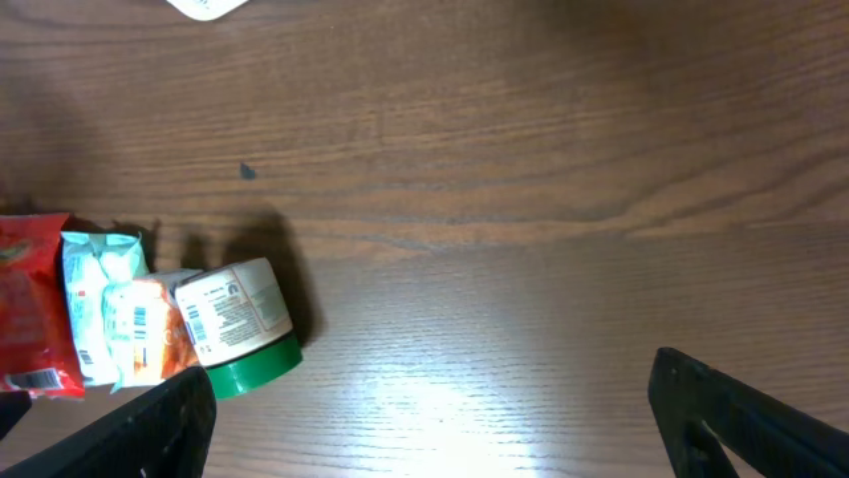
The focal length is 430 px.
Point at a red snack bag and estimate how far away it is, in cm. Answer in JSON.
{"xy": [40, 365], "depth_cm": 35.0}
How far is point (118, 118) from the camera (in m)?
0.358
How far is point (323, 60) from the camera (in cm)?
32.7
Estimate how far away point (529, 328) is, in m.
0.313
